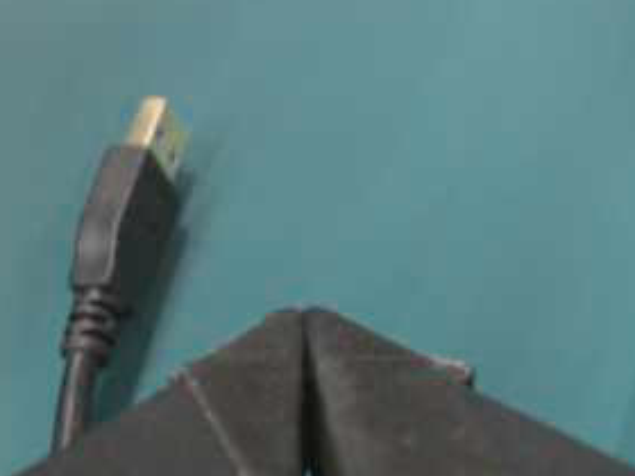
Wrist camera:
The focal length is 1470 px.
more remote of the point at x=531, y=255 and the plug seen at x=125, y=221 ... The point at x=531, y=255.
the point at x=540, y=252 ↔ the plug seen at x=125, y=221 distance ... 3.1 in.
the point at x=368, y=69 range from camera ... 11.1 in.
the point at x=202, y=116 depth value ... 10.5 in.
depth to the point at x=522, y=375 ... 10.0 in.
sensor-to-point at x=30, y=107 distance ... 10.2 in.
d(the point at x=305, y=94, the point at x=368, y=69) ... 0.6 in.
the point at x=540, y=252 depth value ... 10.6 in.
